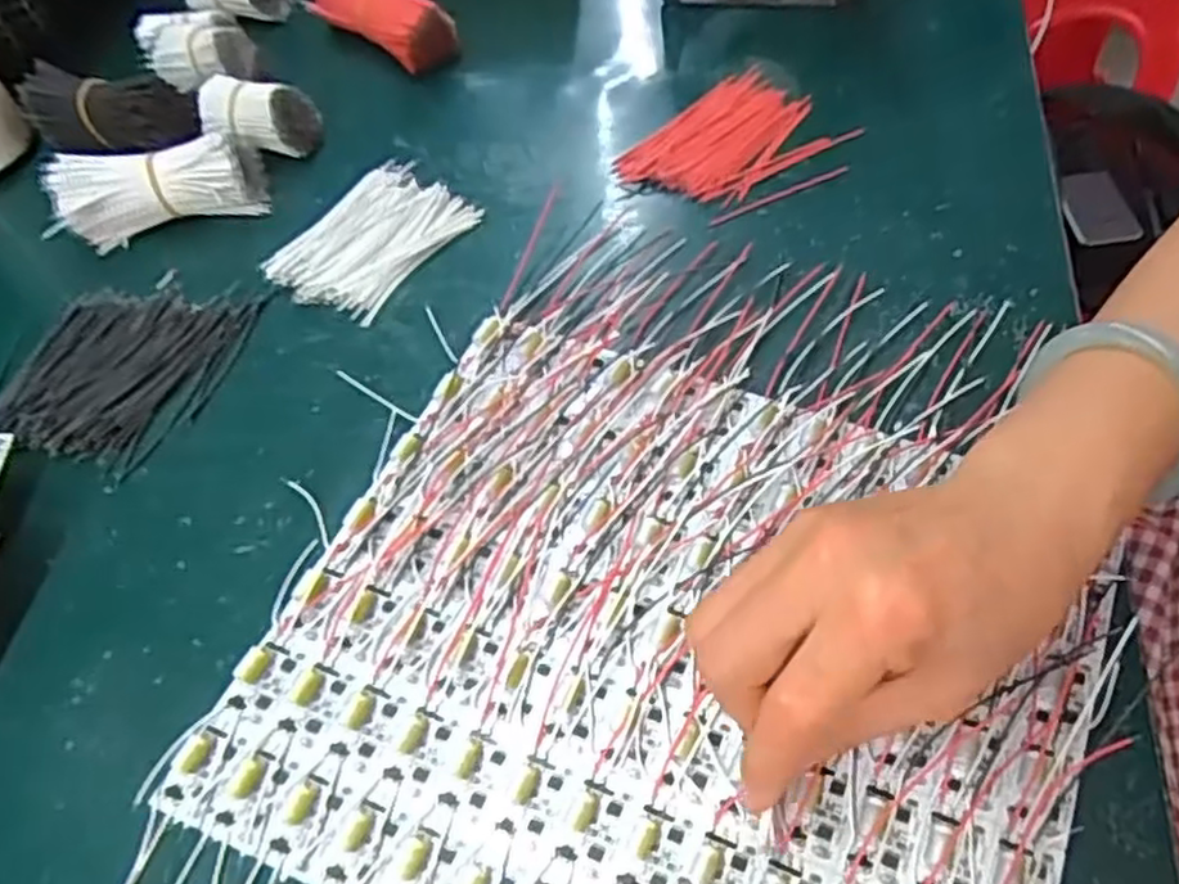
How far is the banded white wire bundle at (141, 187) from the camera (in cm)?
42.4
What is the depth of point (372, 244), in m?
0.42
